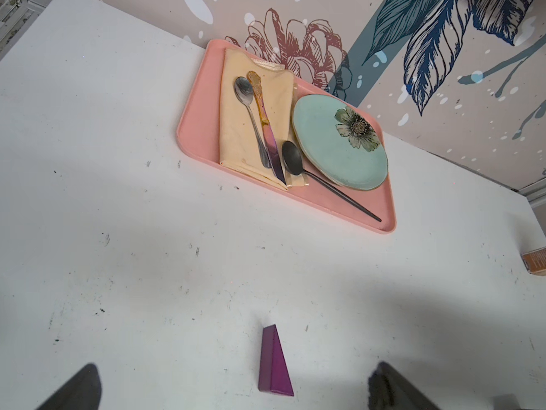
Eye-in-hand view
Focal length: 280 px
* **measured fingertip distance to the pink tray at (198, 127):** 36.2 centimeters
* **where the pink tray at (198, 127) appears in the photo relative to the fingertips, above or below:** above
